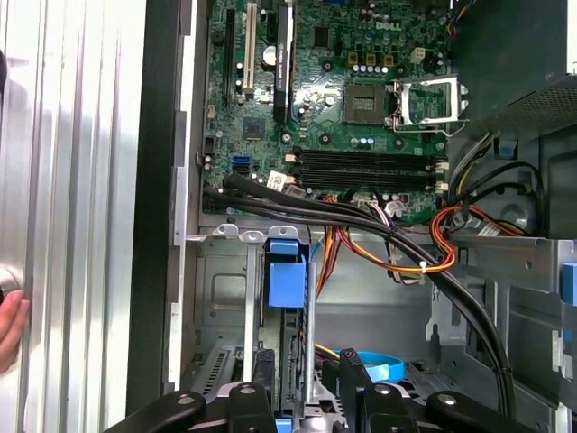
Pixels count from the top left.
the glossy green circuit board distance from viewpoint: 14 inches
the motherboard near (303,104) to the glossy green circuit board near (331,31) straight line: 3 inches
